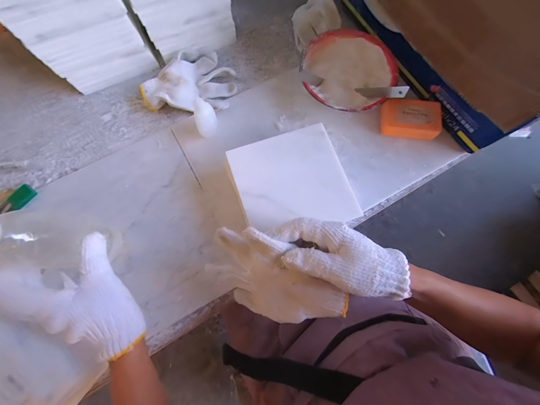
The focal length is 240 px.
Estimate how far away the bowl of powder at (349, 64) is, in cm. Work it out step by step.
Edges: (300, 69), (398, 69)
Physical span ≈ 17.4 cm
Span in the image = 398 - 300 = 98 px
Distance = focal length * physical span / span in the image = 240 * 17.4 / 98 = 42.6 cm
